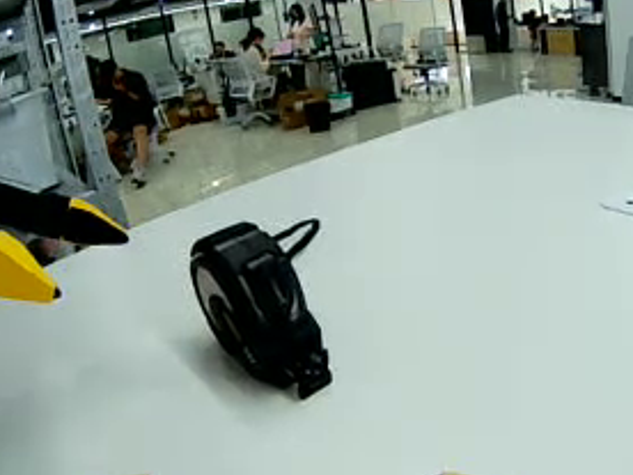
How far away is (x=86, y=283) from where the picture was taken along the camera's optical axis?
46.3cm

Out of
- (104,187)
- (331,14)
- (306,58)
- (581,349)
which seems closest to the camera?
(581,349)

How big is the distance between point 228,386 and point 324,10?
5898 mm

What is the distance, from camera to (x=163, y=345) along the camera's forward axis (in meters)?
0.336

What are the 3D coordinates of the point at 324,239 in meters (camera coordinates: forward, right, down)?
(0.463, 0.008, 0.002)

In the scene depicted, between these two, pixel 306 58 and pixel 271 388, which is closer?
pixel 271 388

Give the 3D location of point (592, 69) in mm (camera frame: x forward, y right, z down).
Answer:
(4689, 3195, -1945)

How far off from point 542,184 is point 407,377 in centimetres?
35.1

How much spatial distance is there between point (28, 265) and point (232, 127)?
17.307 ft

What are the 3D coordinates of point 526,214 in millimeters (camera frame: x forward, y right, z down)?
(442, 206, -23)

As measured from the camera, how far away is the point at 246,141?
179.60 inches

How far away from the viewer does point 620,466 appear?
0.568ft

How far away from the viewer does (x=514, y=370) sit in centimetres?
25.2

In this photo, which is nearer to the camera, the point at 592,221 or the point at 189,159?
the point at 592,221

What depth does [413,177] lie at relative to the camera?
60.0 cm

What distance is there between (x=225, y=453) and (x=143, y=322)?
17.5 centimetres

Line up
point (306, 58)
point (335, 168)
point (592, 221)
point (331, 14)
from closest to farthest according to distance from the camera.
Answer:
point (592, 221)
point (335, 168)
point (306, 58)
point (331, 14)

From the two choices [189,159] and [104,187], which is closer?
[104,187]

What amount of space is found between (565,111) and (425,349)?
79.2 centimetres

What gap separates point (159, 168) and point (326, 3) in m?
2.980

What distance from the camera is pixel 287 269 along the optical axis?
10.70 inches

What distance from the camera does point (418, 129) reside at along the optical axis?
2.796ft

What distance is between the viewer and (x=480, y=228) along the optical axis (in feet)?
1.422
